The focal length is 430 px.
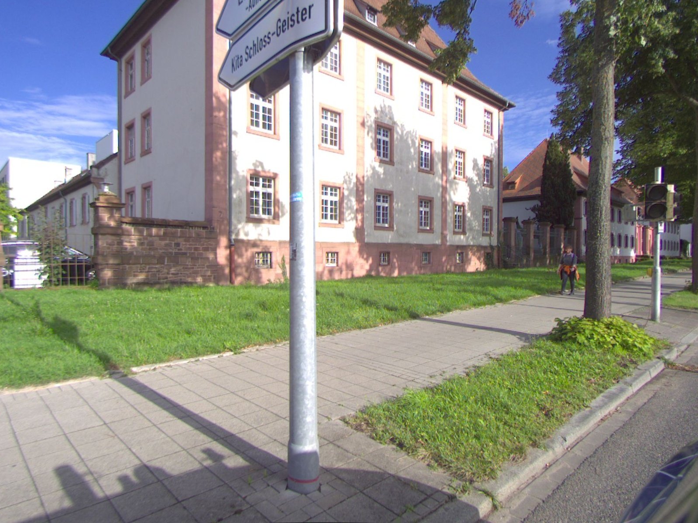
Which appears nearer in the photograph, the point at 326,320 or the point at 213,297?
the point at 326,320

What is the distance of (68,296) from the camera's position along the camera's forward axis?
9873mm

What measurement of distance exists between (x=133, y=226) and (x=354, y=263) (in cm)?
1030

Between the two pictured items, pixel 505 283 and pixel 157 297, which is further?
pixel 505 283

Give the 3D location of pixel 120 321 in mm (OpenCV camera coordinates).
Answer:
(-3933, 995, 7240)

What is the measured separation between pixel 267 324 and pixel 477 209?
24.3 metres

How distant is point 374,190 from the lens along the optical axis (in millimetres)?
21625

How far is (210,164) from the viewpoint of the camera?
1533 cm

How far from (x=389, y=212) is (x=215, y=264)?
34.8ft

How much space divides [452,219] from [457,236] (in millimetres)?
1146

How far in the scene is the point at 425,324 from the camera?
27.0 feet

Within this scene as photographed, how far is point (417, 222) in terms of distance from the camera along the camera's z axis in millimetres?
24337

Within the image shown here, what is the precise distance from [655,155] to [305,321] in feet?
81.6

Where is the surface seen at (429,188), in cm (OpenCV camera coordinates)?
(455, -405, 2504)

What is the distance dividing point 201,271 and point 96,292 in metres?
4.62

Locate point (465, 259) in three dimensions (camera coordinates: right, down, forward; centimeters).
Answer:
(740, -13, 2807)

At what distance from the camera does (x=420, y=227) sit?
2446 cm

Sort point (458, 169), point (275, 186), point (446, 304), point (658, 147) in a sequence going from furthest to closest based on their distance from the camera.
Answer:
point (458, 169) > point (658, 147) > point (275, 186) > point (446, 304)

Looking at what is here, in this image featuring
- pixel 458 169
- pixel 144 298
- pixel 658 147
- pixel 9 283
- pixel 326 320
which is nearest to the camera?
pixel 326 320

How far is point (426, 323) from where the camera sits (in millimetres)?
8365

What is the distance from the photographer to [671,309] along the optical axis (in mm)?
11523

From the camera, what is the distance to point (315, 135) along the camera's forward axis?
2.65 m

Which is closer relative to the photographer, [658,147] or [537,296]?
[537,296]
